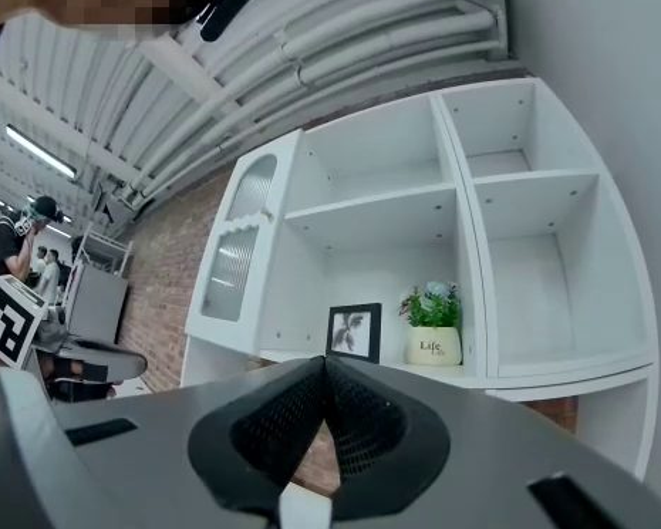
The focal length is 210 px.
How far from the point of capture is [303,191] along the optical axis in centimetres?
61.1

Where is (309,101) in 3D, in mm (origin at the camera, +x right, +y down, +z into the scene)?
(-124, -958, 1070)

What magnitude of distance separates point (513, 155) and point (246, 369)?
3.858 feet

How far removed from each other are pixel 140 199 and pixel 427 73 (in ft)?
10.592

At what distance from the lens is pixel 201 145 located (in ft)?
4.537

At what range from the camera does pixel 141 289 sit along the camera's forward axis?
1.683 metres

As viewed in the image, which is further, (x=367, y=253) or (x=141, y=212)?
(x=141, y=212)

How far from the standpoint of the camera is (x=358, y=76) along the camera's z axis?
0.900 meters

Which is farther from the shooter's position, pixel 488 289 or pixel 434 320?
pixel 434 320

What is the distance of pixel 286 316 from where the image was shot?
508 mm

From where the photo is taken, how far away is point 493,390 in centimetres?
22.5

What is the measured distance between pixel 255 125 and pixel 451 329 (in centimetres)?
157.7

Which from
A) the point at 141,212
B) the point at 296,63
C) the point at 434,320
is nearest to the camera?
the point at 434,320

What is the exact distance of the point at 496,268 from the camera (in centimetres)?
47.0

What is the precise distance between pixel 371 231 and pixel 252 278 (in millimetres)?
308

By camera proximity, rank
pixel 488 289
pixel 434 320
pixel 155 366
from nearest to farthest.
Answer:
1. pixel 488 289
2. pixel 434 320
3. pixel 155 366

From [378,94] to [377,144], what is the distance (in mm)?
711

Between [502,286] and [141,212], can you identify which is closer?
[502,286]

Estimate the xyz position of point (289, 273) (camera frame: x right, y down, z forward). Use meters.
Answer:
(-0.103, 0.023, 0.529)

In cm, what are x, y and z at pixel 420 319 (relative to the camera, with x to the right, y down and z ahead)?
(19.1, 11.8, 43.6)

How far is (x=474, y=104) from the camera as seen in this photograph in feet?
1.378

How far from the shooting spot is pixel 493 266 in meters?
0.475

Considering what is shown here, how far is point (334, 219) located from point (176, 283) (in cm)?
138.6
